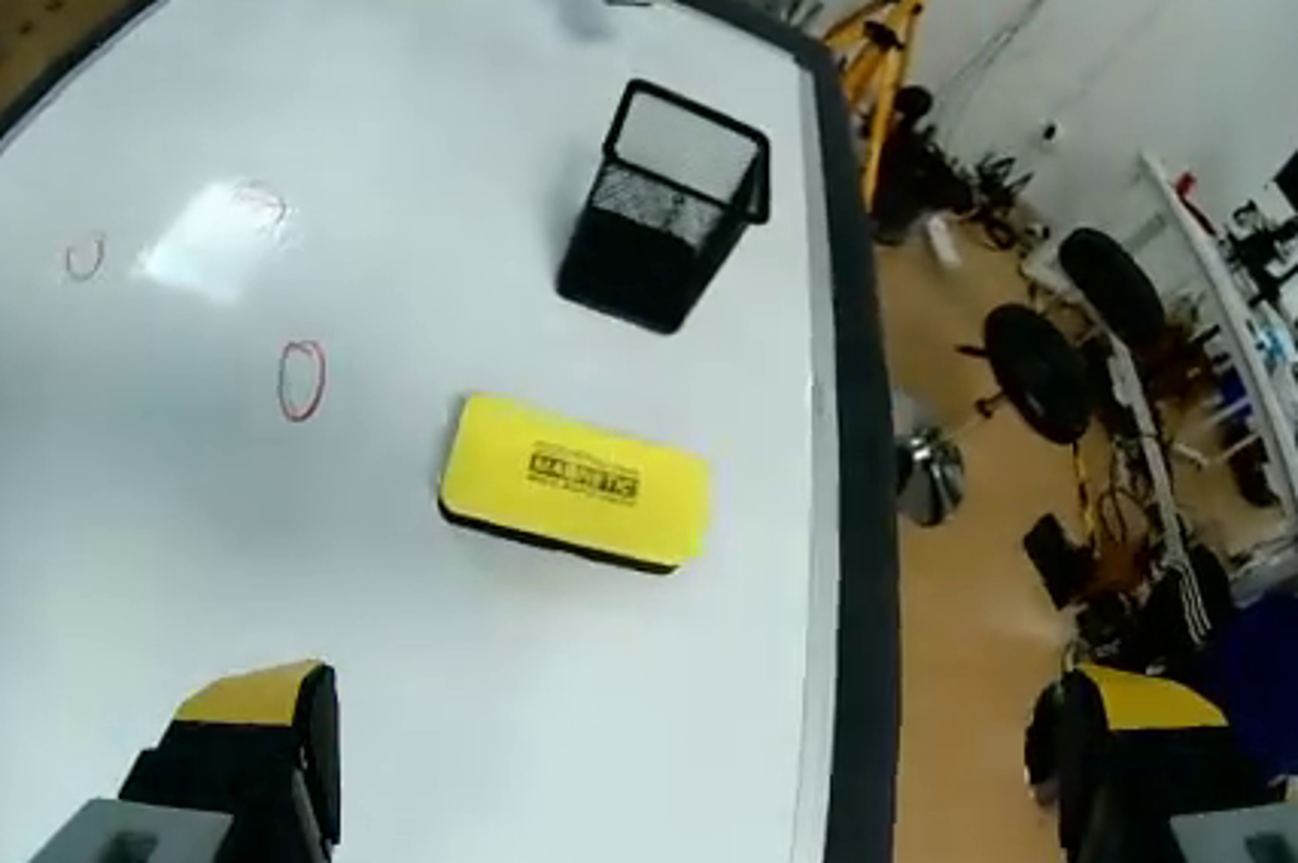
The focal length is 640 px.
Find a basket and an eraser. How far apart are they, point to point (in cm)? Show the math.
Basket: at (667, 208), depth ≈ 27.2 cm
Eraser: at (576, 484), depth ≈ 25.2 cm
Difference across the image ≈ 12.3 cm
Depth difference = 27.2 − 25.2 = 2.0 cm
Distance = √(difference across the image² + depth difference²) = √(12.3² + 2.0²) = 12.5 cm
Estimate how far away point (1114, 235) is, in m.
2.668
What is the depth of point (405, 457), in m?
0.253
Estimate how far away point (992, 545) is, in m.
1.540
